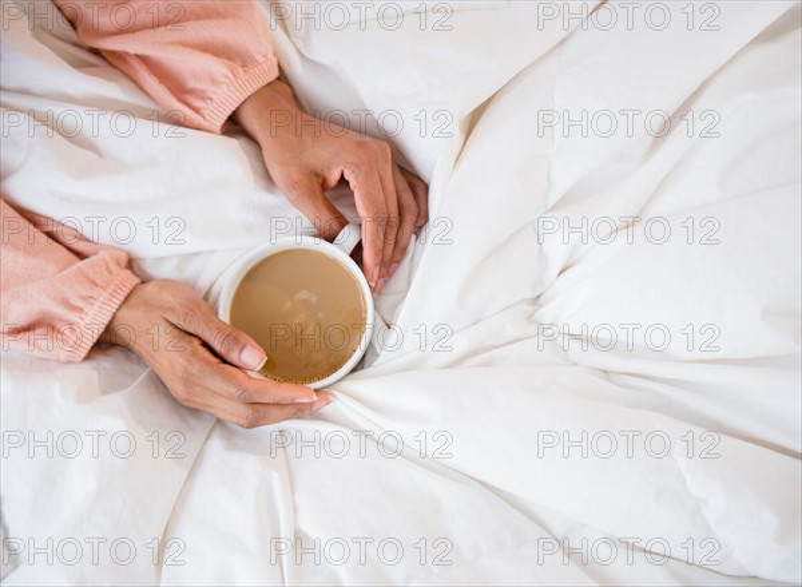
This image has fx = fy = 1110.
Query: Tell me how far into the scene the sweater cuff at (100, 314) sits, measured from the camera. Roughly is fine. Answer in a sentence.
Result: The distance between the lens and the sweater cuff at (100, 314) is 71 centimeters.
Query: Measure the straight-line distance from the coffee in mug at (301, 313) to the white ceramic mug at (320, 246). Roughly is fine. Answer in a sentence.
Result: Measured point to point, the coffee in mug at (301, 313) and the white ceramic mug at (320, 246) are 5 centimeters apart.
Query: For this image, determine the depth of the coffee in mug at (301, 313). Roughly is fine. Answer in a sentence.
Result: In camera coordinates, the coffee in mug at (301, 313) has a depth of 74 centimeters.
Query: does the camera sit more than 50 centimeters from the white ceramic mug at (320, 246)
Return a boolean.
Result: True
